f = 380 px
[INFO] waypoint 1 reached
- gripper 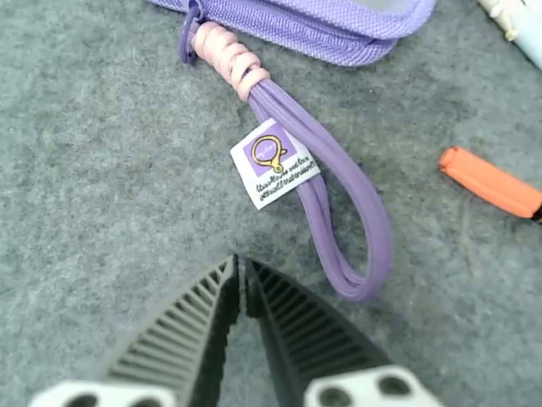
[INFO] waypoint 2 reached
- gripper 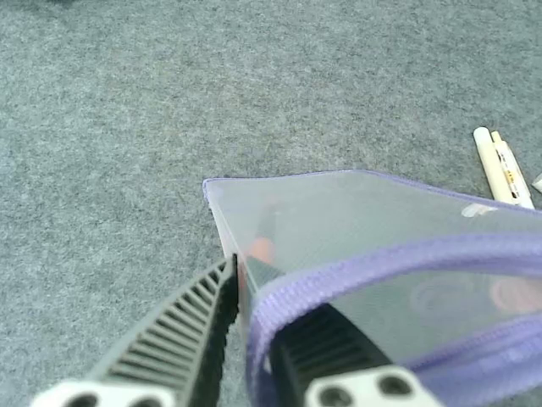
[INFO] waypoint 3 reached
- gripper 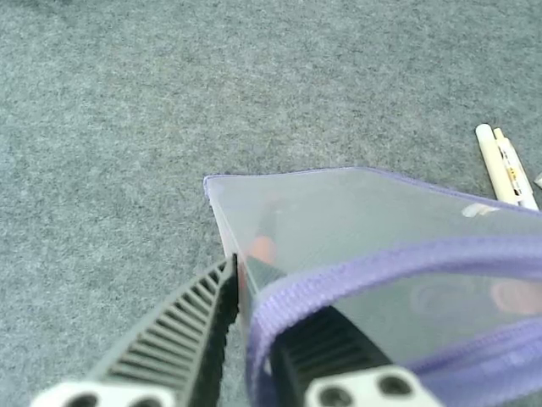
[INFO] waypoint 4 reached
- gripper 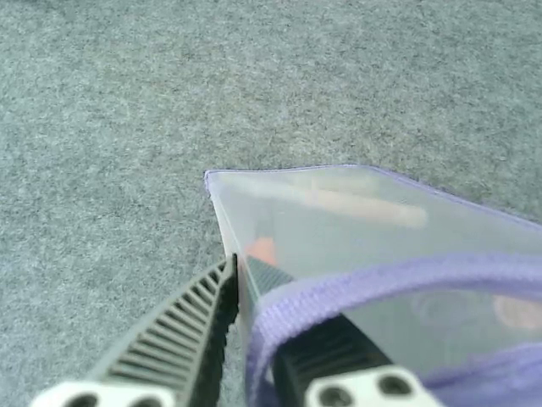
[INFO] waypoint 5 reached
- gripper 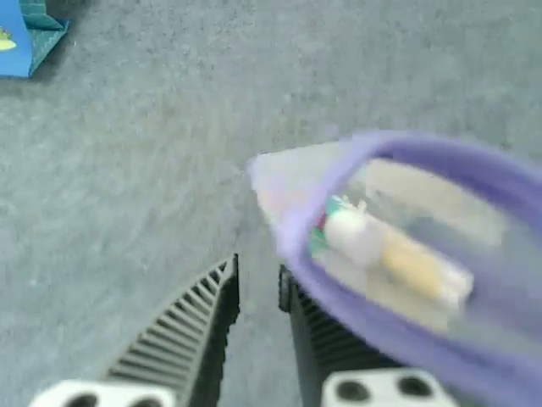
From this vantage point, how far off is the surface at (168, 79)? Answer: 355 millimetres
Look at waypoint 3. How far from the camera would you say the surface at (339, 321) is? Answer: 102 millimetres
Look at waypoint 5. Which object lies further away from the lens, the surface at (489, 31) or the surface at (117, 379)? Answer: The surface at (489, 31)
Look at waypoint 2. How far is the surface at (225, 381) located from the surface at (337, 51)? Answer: 285 millimetres
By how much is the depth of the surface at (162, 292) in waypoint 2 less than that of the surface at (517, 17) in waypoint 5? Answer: 75 millimetres
